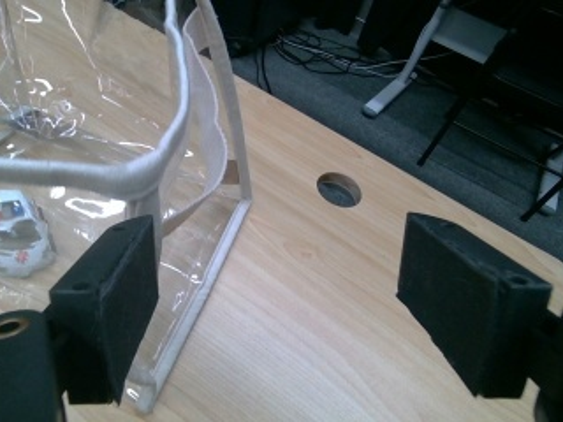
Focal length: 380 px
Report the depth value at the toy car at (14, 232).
About 25.9 cm.
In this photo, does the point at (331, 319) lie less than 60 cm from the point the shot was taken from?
Yes.
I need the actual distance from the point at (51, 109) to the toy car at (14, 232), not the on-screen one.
About 17.7 cm.
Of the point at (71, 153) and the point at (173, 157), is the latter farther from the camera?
No.
